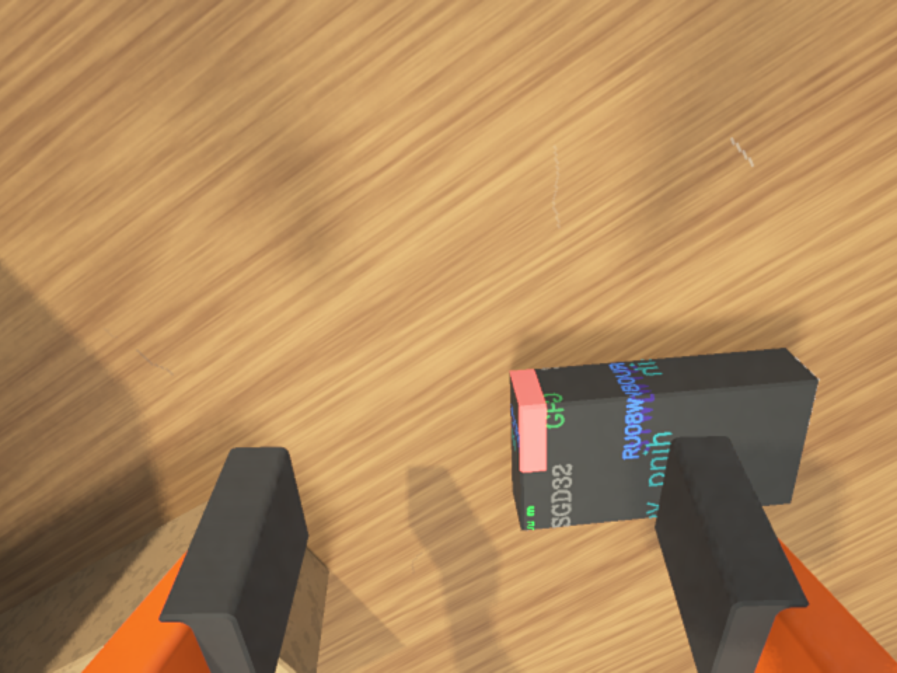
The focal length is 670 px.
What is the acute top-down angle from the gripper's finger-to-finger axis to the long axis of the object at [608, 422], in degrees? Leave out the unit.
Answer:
1
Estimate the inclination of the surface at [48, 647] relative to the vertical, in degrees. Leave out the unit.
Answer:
0
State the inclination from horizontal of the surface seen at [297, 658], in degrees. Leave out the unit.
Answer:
90
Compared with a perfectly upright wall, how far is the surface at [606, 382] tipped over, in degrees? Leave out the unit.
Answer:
0
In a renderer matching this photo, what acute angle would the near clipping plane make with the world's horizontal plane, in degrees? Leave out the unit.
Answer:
27
